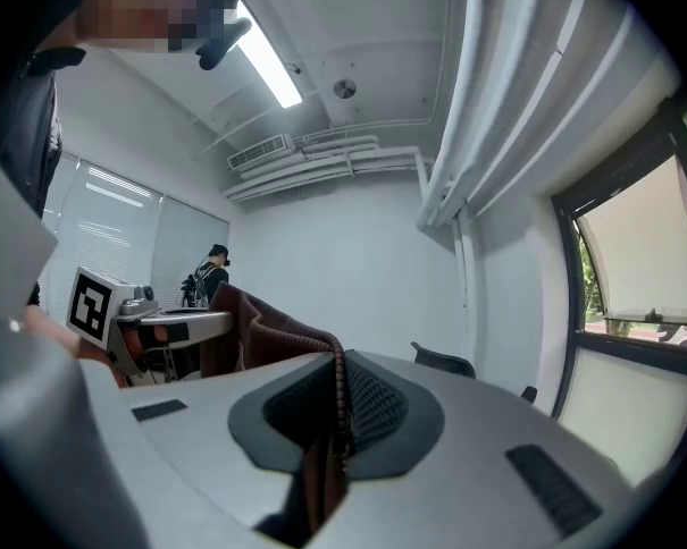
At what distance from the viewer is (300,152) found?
179.6cm

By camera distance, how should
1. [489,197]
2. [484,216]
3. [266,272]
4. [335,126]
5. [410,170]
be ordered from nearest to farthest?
[489,197]
[484,216]
[335,126]
[410,170]
[266,272]

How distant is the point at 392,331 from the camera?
1.929 meters

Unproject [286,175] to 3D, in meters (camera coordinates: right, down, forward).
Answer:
(-0.778, -1.371, 2.083)

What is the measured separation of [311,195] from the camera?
2.399m

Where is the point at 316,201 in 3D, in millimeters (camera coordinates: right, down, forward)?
(-397, -1076, 2366)

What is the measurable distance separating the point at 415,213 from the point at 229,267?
2.991m

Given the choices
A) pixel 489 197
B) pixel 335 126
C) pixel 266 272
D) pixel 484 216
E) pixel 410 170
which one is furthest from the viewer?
pixel 266 272

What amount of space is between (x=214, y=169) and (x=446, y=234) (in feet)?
11.223

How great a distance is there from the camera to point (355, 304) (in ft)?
6.785

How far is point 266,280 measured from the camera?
7.923 feet

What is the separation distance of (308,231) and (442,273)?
5.974 ft

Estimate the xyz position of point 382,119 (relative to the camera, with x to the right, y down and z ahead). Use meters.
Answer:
(0.513, -1.992, 1.719)

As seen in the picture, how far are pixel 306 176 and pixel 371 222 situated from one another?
3.517 feet

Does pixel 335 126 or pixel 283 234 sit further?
pixel 283 234

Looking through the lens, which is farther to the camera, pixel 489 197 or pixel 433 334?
pixel 433 334

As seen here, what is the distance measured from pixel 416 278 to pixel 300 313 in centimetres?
154.0

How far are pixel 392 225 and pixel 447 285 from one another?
0.988 m

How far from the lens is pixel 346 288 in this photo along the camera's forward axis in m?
2.113

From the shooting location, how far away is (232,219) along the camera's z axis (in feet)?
8.075

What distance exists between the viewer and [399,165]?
1787 millimetres

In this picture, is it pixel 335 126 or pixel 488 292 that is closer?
pixel 488 292

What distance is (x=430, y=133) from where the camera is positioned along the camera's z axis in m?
1.785
